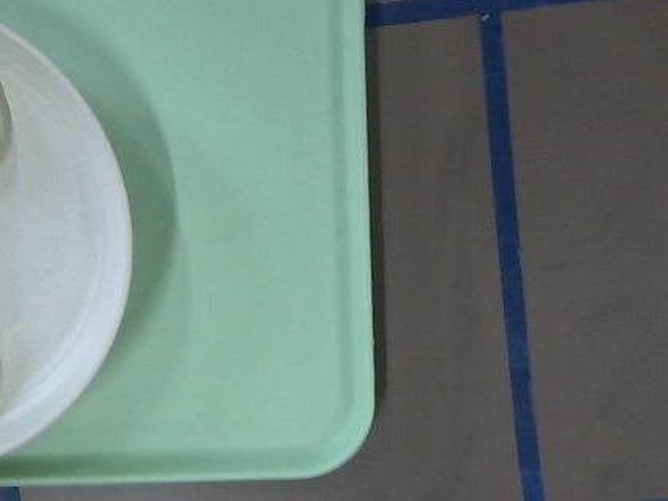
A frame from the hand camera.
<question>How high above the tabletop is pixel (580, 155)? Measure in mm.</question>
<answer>0 millimeters.</answer>
